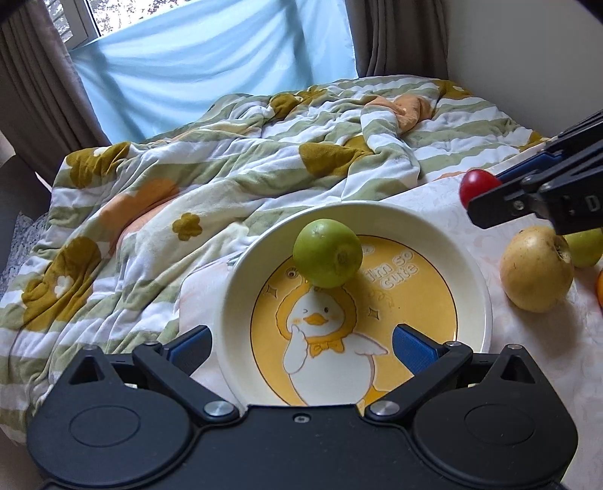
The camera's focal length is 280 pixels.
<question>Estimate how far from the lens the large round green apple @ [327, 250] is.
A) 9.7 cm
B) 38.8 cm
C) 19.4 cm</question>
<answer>C</answer>
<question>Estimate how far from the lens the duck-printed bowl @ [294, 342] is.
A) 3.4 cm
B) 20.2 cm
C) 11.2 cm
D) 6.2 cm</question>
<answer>B</answer>
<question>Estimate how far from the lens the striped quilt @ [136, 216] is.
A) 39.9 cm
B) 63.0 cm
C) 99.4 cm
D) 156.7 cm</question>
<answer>B</answer>
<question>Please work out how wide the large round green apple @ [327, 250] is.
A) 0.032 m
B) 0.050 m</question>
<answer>B</answer>
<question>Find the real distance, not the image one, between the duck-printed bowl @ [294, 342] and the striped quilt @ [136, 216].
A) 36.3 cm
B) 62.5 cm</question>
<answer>B</answer>
